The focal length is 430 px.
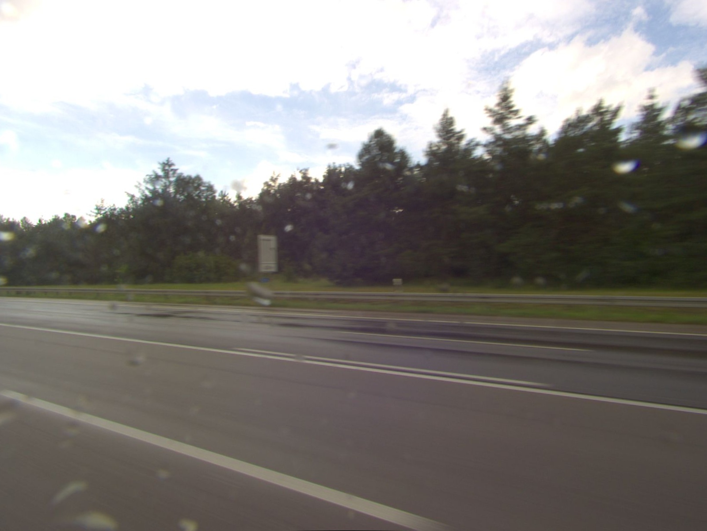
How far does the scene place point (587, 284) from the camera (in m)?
25.2

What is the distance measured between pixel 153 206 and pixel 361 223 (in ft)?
89.2

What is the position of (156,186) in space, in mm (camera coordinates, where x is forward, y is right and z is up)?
(47412, -21649, 8297)

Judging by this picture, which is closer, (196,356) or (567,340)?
(196,356)

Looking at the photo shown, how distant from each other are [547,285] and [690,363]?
63.0 feet

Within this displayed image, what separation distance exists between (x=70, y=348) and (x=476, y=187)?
86.3 feet

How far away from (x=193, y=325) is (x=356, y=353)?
270 inches

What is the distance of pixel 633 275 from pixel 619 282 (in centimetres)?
253

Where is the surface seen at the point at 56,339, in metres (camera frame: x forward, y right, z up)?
(10.33, -7.19, -1.71)

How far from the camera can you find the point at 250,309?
19.5 metres

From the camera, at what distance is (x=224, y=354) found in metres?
8.38

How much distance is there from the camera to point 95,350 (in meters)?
8.62

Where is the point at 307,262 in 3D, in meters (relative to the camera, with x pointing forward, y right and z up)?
(46.60, -4.99, 0.31)

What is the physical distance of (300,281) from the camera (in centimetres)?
3753

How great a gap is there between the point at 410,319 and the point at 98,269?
2219 inches

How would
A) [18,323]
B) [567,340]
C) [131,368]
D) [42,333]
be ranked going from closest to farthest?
[131,368] → [567,340] → [42,333] → [18,323]

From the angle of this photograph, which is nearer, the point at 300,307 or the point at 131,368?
the point at 131,368

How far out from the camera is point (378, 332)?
11427 mm

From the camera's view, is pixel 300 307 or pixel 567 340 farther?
pixel 300 307

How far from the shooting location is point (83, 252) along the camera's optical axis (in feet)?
210

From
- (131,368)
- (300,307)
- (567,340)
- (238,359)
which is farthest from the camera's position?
(300,307)

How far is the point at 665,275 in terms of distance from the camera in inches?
905

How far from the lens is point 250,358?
7.89 meters
